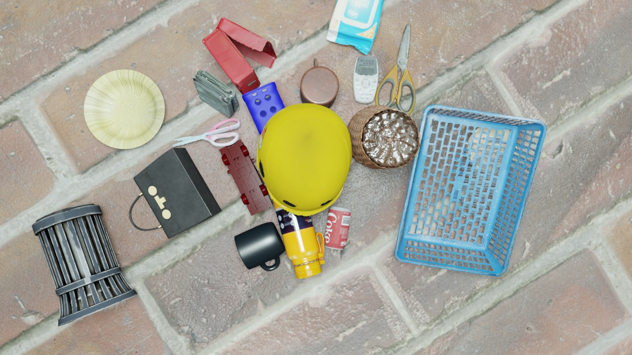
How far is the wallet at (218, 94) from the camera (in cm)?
103.0
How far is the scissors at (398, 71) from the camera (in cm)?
110.1
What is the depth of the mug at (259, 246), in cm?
105.7
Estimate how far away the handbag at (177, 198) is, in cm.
106.4
